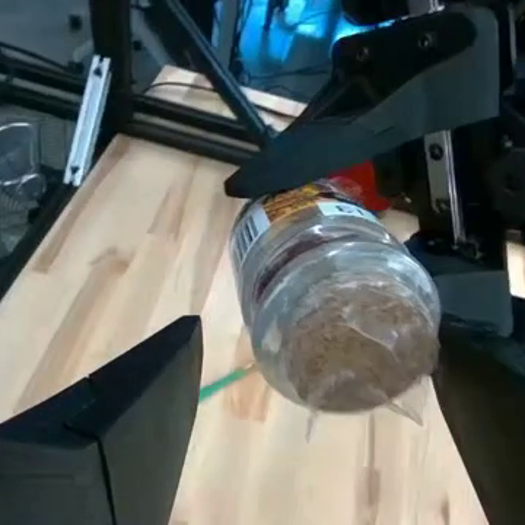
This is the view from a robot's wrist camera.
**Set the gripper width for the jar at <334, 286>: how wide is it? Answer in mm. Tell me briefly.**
Something like 39 millimeters.

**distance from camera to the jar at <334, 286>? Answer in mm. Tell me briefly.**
Around 92 millimeters.

